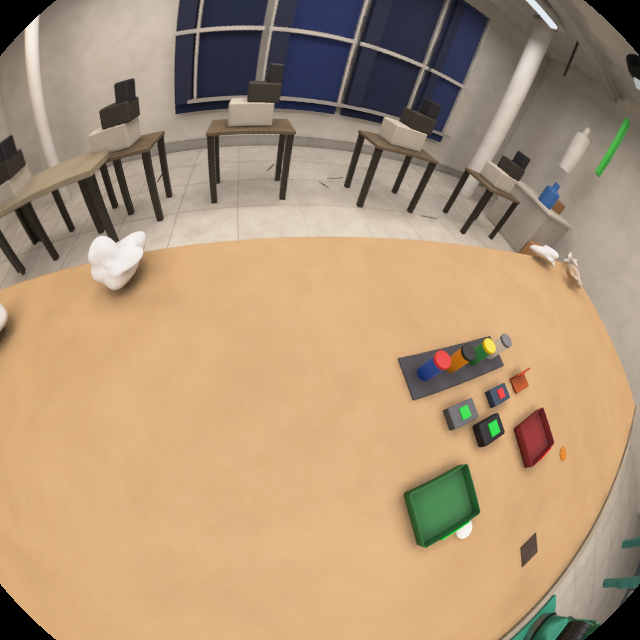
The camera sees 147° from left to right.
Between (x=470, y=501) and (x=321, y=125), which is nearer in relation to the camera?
(x=470, y=501)

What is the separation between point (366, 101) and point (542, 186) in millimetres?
3808

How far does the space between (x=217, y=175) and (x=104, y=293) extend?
2.271 m

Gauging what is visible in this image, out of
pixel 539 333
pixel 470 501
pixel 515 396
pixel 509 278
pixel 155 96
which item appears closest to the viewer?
pixel 470 501

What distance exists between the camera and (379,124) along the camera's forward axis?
315.7 cm

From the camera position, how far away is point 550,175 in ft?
9.143

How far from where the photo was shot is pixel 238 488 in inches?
15.77

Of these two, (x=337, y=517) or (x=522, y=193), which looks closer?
(x=337, y=517)

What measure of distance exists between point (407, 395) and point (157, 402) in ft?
1.946

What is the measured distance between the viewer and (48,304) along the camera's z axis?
482 mm

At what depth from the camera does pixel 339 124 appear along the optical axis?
308.6cm

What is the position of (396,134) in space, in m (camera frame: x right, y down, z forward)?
(0.725, -1.759, 1.840)

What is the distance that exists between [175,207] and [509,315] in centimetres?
271.6

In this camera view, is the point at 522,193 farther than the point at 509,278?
Yes

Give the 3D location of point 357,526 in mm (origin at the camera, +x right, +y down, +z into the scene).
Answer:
(78, 430, 393)

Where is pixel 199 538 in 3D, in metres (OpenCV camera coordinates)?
(-0.239, 0.433, 0.319)

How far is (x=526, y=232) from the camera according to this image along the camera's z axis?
2.669 m

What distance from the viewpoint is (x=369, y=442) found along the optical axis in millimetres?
502

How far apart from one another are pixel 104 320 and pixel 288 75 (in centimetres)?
365.8

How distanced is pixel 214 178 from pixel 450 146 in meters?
4.452

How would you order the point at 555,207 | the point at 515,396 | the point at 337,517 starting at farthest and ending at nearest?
the point at 555,207
the point at 515,396
the point at 337,517

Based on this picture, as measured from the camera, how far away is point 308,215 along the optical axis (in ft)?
7.241

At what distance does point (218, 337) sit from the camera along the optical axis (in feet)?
1.872
